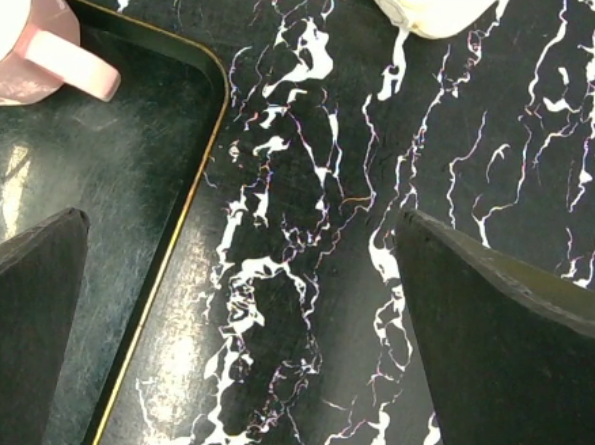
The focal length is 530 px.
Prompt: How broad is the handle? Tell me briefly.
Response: Close to 1.6 cm.

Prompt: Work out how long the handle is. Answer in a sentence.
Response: I'd guess 4.2 cm.

